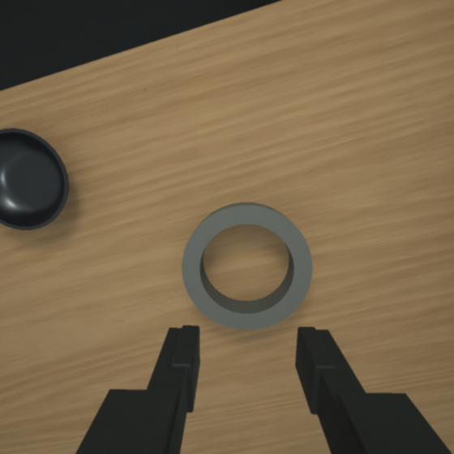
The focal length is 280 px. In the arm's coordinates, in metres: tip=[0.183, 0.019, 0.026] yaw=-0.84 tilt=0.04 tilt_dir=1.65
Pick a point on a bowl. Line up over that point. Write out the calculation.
Bowl: at (30, 181)
Spot straight below the gripper: (244, 267)
Error right in the picture ≈ -0.183 m
Error up in the picture ≈ 0.076 m
Picture right, in the arm's axes = (cos(yaw), sin(yaw)) = (cos(-0.84), sin(-0.84)) = (0.667, -0.745)
Picture up, in the arm's axes = (-sin(yaw), cos(yaw)) = (0.745, 0.667)
Move = error right × picture right + error up × picture up = -0.183 × (0.667, -0.745) + 0.076 × (0.745, 0.667) = (-0.065, 0.187) m
Target = tip + move = (0.183, 0.019) + (-0.065, 0.187) = (0.118, 0.206) m
Length of the move = √((-0.065)² + 0.187²) = 0.198 m
Lined up before the move (within 0.02 m)? 0.198 ≥ 0.02, so no
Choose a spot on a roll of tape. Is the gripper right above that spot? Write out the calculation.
Roll of tape: at (259, 307)
Spot straight below the gripper: (244, 267)
Error right in the picture ≈ 0.014 m
Error up in the picture ≈ -0.030 m
Picture right, in the arm's axes = (cos(yaw), sin(yaw)) = (cos(-0.84), sin(-0.84)) = (0.667, -0.745)
Picture up, in the arm's axes = (-sin(yaw), cos(yaw)) = (0.745, 0.667)
Move = error right × picture right + error up × picture up = 0.014 × (0.667, -0.745) + (-0.030) × (0.745, 0.667) = (-0.013, -0.030) m
Target = tip + move = (0.183, 0.019) + (-0.013, -0.030) = (0.170, -0.011) m
Length of the move = √((-0.013)² + (-0.030)²) = 0.033 m
Lined up (within 0.02 m)? 0.033 ≥ 0.02, so no
